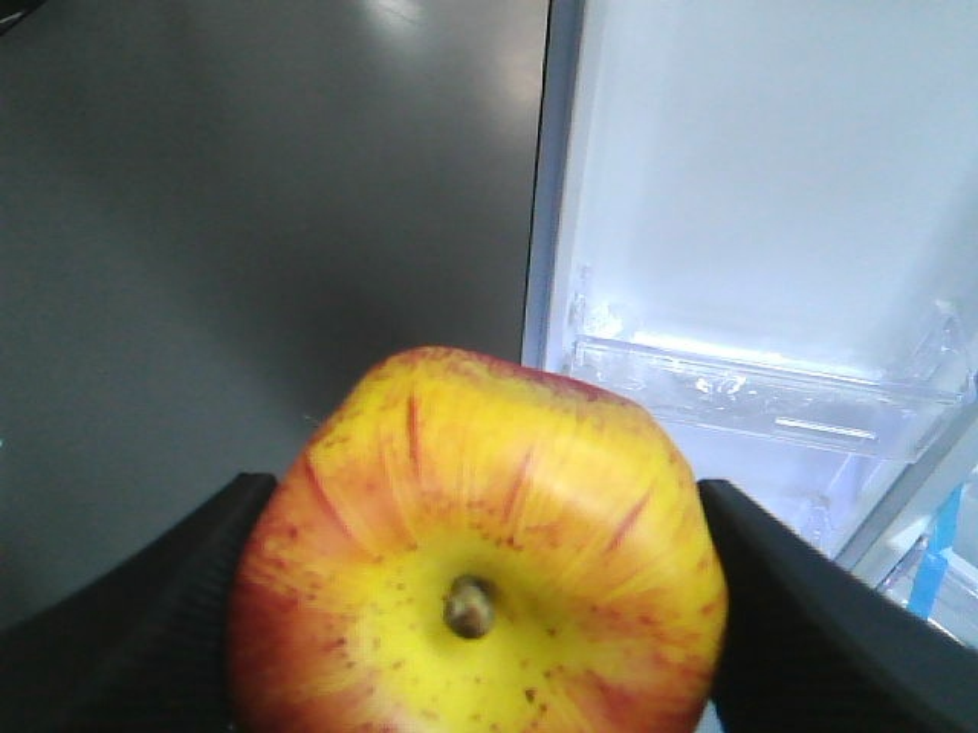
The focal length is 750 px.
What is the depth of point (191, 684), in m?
0.081
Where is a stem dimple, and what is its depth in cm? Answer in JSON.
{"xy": [469, 614], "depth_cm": 9.2}
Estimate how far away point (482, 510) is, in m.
0.090
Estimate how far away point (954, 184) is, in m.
0.480
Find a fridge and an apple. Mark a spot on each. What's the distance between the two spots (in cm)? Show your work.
Fridge: at (755, 248), depth ≈ 54.0 cm
Apple: at (480, 556), depth ≈ 9.2 cm
Difference in the image plane ≈ 21.1 cm
Depth difference = 54.0 - 9.2 = 44.8 cm
Total distance = sqrt(difference in the image plane^2 + depth difference^2) = sqrt(21.1^2 + 44.8^2) = 49.5 cm
